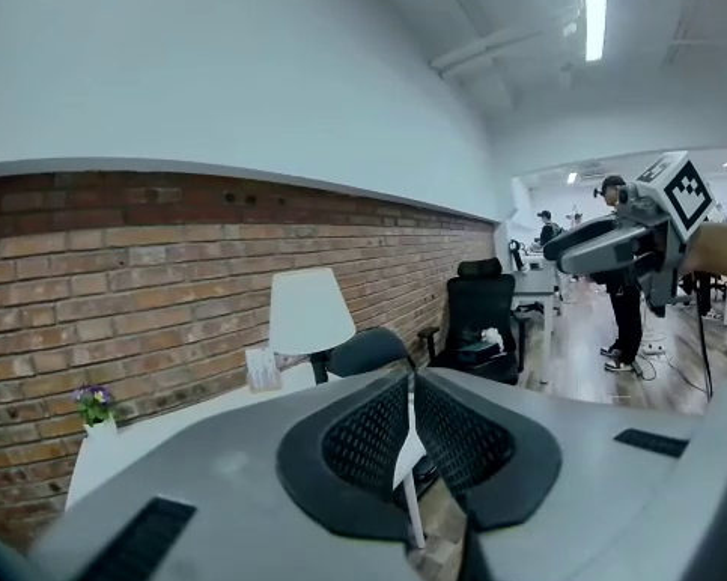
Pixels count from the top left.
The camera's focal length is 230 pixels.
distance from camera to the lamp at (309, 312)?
roughly 1.6 feet
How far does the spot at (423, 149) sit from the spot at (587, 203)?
roughly 16.5 feet
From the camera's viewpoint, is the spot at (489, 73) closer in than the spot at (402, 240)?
no
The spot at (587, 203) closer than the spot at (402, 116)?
no
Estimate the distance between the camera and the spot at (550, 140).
roughly 6.3 feet
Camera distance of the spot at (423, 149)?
roughly 4.1 feet
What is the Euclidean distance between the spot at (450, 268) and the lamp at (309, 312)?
roughly 5.1 feet
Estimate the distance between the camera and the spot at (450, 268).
roughly 5.9 feet
